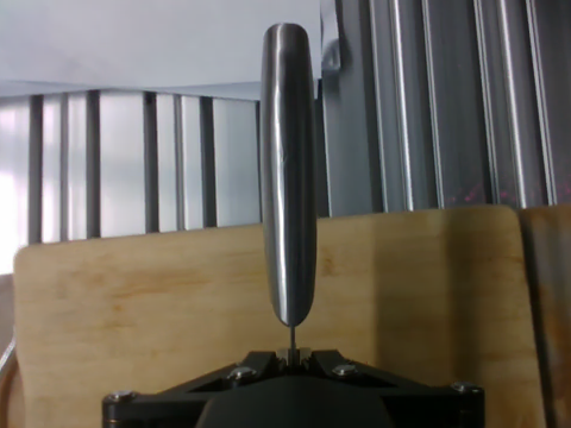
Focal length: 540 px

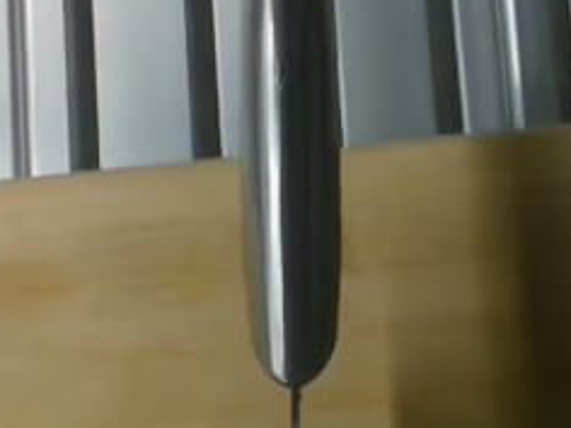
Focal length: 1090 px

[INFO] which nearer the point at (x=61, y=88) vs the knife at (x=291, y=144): The knife at (x=291, y=144)
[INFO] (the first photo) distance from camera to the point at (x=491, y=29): 38.7 centimetres
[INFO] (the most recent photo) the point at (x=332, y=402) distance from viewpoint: 32.5 centimetres
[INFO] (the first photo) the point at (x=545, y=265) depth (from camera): 36.3 centimetres
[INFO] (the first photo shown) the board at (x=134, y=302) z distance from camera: 34.8 centimetres
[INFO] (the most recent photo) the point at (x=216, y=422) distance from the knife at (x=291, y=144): 18.7 centimetres
